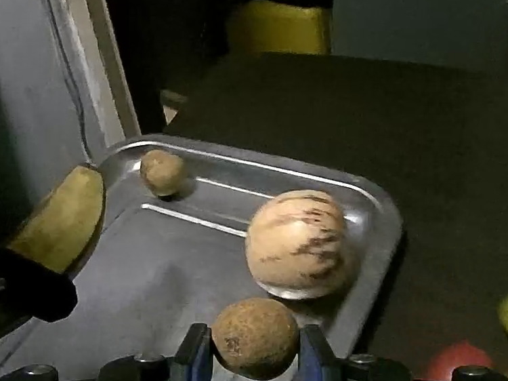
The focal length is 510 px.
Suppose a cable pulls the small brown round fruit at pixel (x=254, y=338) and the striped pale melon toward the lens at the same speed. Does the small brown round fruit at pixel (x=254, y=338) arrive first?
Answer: yes
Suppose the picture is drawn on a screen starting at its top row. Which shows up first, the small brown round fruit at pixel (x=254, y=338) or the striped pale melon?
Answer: the striped pale melon
